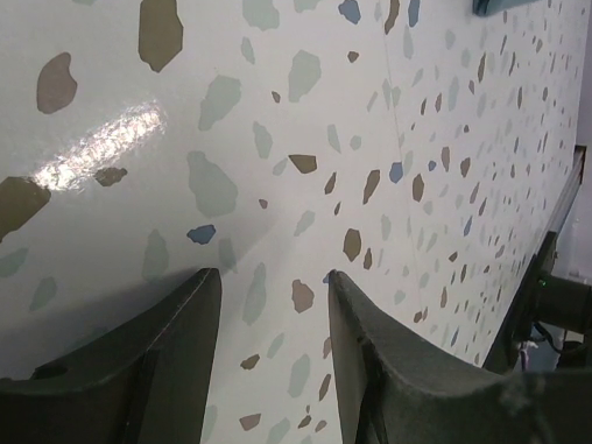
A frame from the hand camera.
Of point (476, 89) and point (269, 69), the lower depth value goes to point (269, 69).
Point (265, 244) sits 0.172 m from the camera.
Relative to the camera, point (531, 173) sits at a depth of 0.497 m.
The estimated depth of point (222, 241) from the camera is 0.154 m.
